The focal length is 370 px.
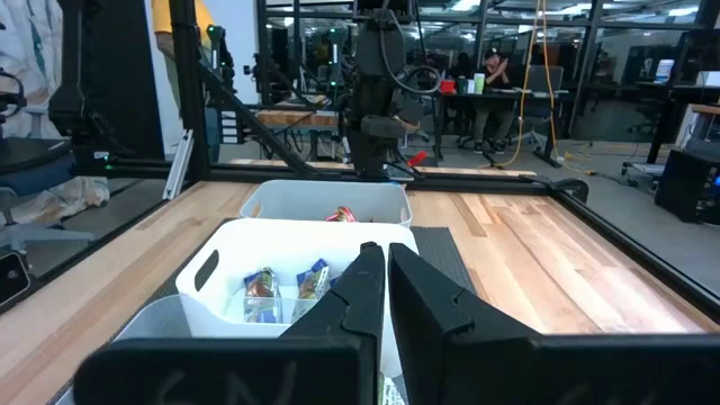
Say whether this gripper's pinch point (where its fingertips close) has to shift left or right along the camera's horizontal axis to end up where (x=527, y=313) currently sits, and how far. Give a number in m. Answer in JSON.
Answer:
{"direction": "right", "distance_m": 0.166}

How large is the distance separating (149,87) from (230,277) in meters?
3.236

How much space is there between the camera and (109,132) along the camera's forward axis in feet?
2.529

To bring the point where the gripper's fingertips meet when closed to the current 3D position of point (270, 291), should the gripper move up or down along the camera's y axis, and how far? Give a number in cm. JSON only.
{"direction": "down", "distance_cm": 7.2}

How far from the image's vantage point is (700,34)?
3060 millimetres

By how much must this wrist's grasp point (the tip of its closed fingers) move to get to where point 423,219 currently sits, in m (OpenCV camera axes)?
(0.095, 0.010, 0.500)

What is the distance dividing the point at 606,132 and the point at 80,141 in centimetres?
513.1

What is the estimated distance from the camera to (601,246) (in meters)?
0.534

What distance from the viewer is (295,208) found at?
0.526 metres

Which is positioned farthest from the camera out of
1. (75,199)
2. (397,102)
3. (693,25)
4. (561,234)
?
(693,25)

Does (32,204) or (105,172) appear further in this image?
(32,204)

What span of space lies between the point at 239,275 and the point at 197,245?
5.59 inches

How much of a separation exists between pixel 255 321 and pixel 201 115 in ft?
1.731

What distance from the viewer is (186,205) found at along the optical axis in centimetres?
63.7

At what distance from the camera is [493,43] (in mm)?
3979

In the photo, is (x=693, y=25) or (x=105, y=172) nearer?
(x=105, y=172)

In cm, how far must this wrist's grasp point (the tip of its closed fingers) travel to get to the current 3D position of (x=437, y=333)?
4.5

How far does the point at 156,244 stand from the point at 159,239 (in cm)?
1.6

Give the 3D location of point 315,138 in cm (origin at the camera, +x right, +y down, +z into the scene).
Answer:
(-19.1, -27.5, 158.5)

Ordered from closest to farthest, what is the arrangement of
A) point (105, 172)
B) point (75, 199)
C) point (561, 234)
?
point (561, 234) → point (105, 172) → point (75, 199)

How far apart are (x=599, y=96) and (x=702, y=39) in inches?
46.68

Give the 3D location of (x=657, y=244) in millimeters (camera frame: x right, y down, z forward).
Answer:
(1951, 275, 2373)

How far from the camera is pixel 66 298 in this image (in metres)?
0.380

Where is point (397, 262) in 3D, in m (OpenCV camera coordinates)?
(0.009, 0.015, 0.091)

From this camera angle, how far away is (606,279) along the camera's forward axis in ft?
1.484

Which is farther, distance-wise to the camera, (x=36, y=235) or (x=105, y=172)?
(x=36, y=235)

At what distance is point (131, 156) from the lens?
80.6 cm
